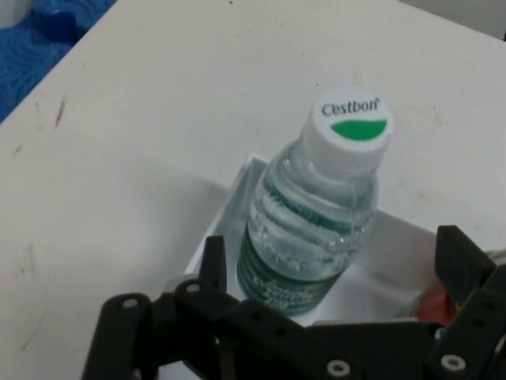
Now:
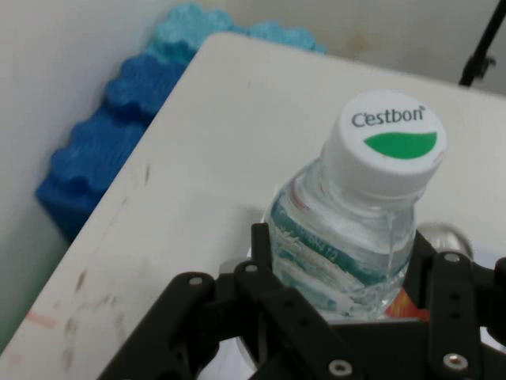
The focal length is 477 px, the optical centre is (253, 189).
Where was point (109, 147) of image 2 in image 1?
[21, 70]
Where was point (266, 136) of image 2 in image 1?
[248, 79]
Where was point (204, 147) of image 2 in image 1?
[154, 83]
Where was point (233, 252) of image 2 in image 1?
[175, 245]
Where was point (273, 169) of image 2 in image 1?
[251, 126]
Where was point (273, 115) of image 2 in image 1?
[261, 51]
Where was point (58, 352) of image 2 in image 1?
out of view
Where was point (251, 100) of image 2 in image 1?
[232, 26]
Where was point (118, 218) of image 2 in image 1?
[5, 173]
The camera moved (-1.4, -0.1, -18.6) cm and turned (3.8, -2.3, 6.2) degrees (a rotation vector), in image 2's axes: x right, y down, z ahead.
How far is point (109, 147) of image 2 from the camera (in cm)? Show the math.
Match in image 1: (21, 70)
Lens distortion: small
Corrected for the turn = (21, 70) rotated by (-3.8, 2.3, -6.2) degrees = (38, 129)
Shift in x = 38 - 109 = -71 px
Pixels from centre = 38 - 253 = -215 px
Depth = (focal length × move right - pixels from centre × move ahead) / shift = (477 × (-1.4) - (-215) × (-18.6)) / (-71) = (-667.8 - 3999) / (-71) = -4666.8 / (-71) = 65.7 cm
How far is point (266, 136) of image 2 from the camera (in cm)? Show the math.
Match in image 1: (248, 79)
Lens distortion: small
Corrected for the turn = (248, 79) rotated by (-3.8, 2.3, -6.2) degrees = (257, 112)
Shift in y = 112 - 136 = -24 px
Pixels from centre = 112 - 189 = -77 px
Depth = (focal length × move down - pixels from centre × move ahead) / shift = (477 × (-0.1) - (-77) × (-18.6)) / (-24) = (-47.7 - 1432.2) / (-24) = -1479.9 / (-24) = 61.7 cm
